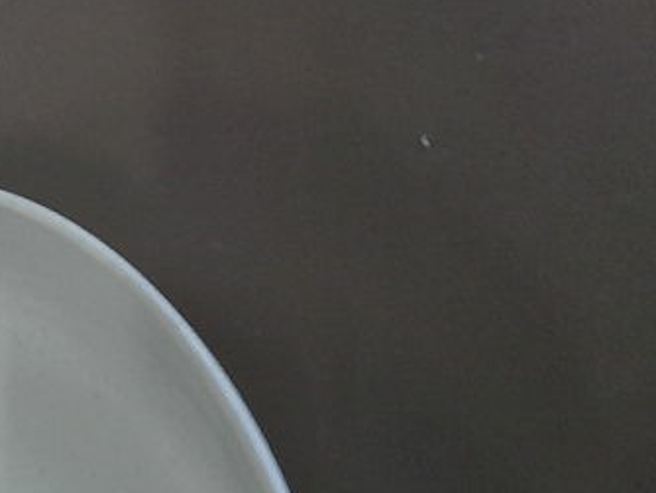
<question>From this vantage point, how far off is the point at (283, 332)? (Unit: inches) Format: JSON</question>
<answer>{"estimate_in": 7.6}</answer>
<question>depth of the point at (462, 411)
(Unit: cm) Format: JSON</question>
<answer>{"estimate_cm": 18.1}</answer>
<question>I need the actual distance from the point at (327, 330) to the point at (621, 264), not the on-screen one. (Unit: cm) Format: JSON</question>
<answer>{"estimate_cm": 5.8}</answer>
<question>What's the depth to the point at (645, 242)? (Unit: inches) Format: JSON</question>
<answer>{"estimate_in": 6.9}</answer>
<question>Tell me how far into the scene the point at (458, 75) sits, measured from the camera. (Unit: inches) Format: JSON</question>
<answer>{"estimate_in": 7.4}</answer>
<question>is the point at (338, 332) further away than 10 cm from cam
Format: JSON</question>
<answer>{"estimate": true}</answer>
